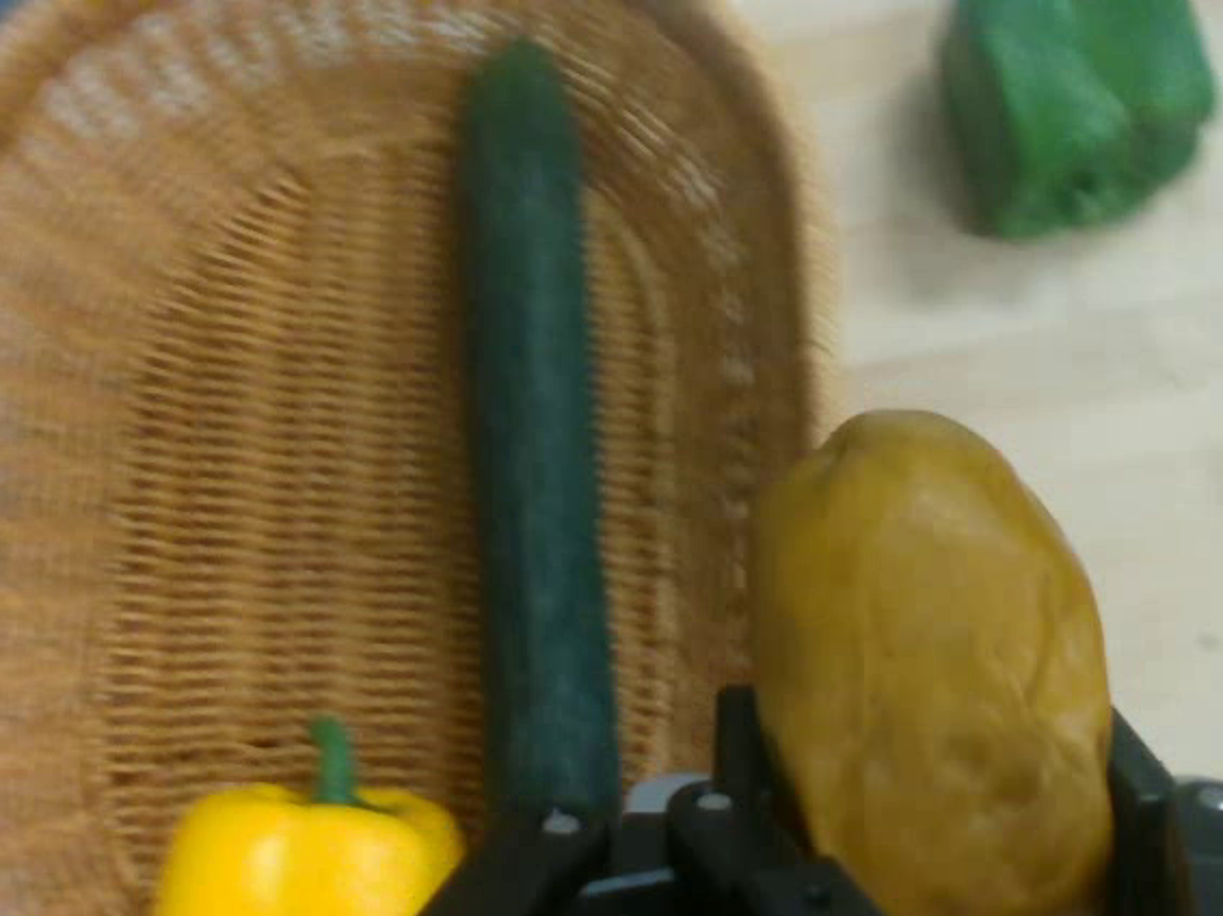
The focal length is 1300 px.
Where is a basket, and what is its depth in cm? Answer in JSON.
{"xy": [240, 435], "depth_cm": 39.8}
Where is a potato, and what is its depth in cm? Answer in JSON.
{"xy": [932, 668], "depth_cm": 14.8}
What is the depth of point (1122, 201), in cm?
38.9
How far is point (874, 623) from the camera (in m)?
0.151
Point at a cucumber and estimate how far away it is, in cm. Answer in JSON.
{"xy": [530, 435], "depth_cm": 34.8}
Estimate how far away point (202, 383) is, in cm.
40.3
